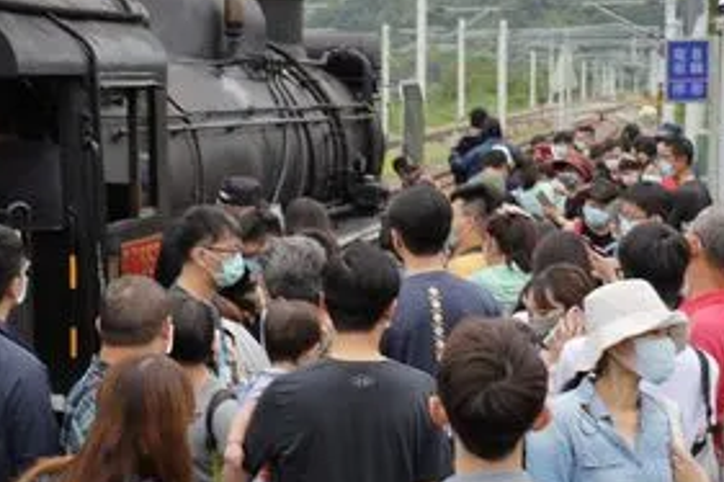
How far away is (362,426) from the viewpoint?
3.91 meters

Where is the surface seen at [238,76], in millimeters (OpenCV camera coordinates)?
(-968, -1289, 12144)

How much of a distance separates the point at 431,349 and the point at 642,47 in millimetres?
71962

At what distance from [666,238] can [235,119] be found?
6187mm

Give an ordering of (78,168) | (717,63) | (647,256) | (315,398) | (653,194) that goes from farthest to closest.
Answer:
(717,63)
(653,194)
(78,168)
(647,256)
(315,398)

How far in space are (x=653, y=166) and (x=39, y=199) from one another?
26.3ft

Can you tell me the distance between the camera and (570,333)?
4915 mm

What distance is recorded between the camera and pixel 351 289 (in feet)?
13.1

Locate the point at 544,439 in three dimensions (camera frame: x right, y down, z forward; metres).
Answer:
(0.46, 0.50, 3.96)

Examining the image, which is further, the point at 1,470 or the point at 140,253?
the point at 140,253

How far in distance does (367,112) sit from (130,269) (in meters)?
8.34

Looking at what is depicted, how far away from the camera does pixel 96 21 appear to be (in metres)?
7.48

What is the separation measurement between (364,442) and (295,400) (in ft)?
0.67

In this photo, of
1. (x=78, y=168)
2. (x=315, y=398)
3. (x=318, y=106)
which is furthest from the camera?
(x=318, y=106)

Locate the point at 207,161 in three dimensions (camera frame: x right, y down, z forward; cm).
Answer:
(-102, -52, 1018)

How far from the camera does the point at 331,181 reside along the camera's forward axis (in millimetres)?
14009

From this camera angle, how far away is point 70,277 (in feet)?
22.0

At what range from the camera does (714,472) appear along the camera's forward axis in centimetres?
492

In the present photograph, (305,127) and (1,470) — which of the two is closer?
(1,470)

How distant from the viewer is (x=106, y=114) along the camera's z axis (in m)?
7.61

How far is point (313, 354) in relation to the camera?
4.64m

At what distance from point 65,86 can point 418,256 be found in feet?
7.02

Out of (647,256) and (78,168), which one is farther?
(78,168)
